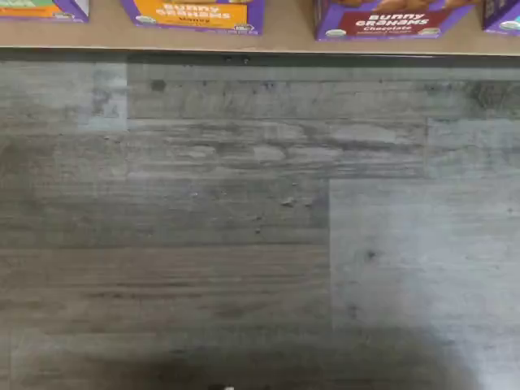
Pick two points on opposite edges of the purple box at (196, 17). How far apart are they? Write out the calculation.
Real span ≈ 13.8 cm
Opposite edges: (130, 17), (263, 17)
Span in the image = 263 − 130 = 133 px
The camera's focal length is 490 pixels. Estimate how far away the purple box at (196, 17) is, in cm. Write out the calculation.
Depth = focal length × real span ÷ span in the image = 490 × 13.8 ÷ 133 = 50.8 cm
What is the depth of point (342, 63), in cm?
61.5
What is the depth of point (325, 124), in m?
0.612
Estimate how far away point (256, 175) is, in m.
0.606
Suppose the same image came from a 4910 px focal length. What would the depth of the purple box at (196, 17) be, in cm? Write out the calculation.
Depth = focal length × real span ÷ span in the image = 4910 × 13.8 ÷ 133 = 509.5 cm
